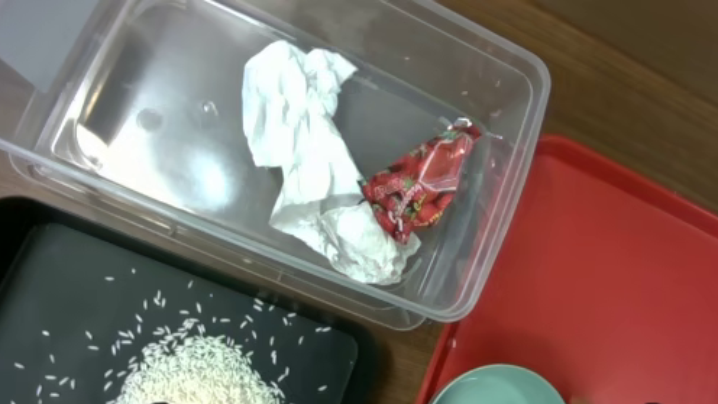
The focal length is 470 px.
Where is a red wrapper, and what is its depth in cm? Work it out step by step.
Position in the image: (407, 193)
Edge pixels: (412, 151), (447, 205)
Span in pixels = √((447 - 412)² + (205 - 151)²) = 64 px
Real span ≈ 5.0 cm
Depth = focal length · real span / span in pixels = 470 · 5.0 / 64 = 36.7 cm
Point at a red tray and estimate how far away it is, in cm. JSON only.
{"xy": [630, 299], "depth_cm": 42.1}
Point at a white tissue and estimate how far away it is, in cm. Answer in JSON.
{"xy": [291, 80], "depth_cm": 33.3}
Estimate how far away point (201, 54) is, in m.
0.36
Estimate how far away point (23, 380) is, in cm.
31.3
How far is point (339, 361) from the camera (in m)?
0.36
